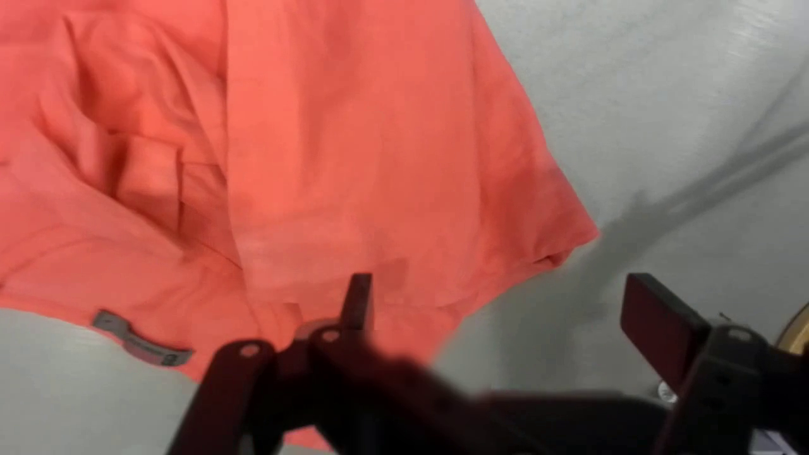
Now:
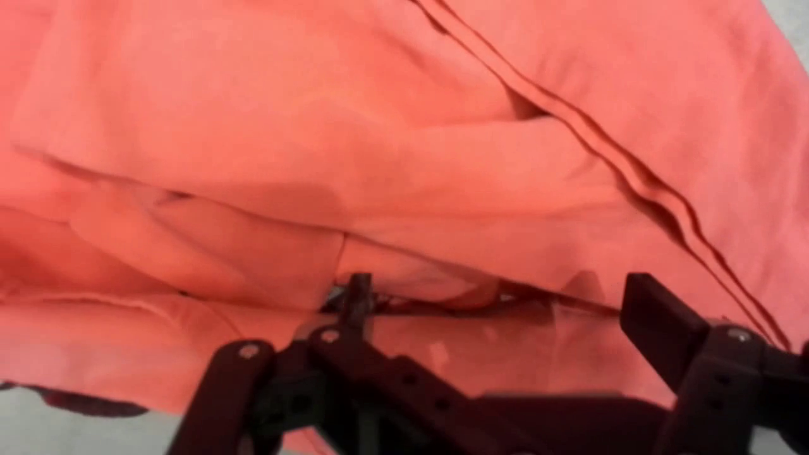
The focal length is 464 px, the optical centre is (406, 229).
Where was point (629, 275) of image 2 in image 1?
on the gripper
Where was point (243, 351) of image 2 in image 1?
on the gripper
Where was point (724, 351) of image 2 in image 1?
on the gripper
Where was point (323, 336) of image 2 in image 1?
on the gripper
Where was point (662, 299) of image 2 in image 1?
on the gripper
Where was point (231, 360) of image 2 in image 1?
on the gripper
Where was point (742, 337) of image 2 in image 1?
on the gripper
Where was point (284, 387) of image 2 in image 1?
on the gripper
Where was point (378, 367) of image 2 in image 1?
on the gripper
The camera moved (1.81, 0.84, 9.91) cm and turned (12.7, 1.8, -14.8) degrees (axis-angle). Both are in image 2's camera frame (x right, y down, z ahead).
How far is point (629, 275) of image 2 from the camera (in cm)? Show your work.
Same point in image 1: it moves with the camera, so can't triangulate
Depth ≈ 15.6 cm
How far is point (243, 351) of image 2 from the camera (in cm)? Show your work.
Same point in image 1: it moves with the camera, so can't triangulate
Depth ≈ 10.6 cm
